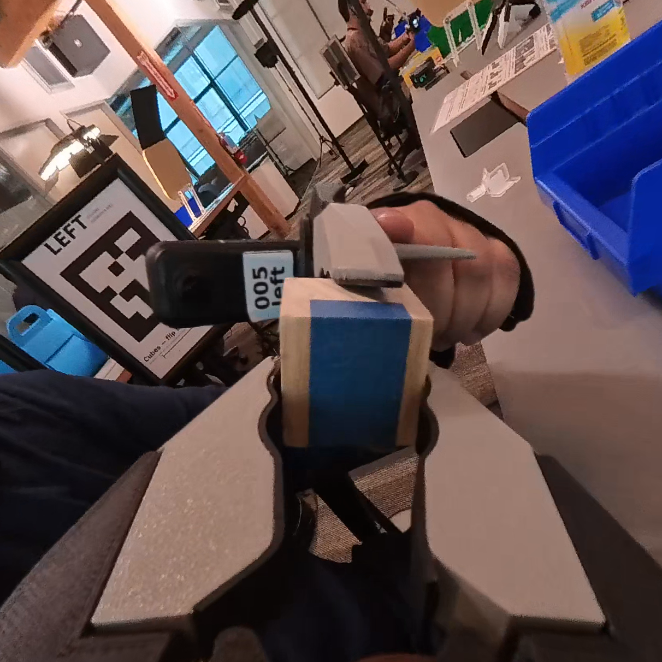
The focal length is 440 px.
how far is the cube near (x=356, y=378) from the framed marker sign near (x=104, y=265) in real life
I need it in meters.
0.742
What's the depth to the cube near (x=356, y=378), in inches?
4.7
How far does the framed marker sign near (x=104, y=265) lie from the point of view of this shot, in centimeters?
75.3
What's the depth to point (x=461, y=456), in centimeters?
8.8
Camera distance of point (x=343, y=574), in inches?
14.5
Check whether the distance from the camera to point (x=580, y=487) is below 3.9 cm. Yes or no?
no
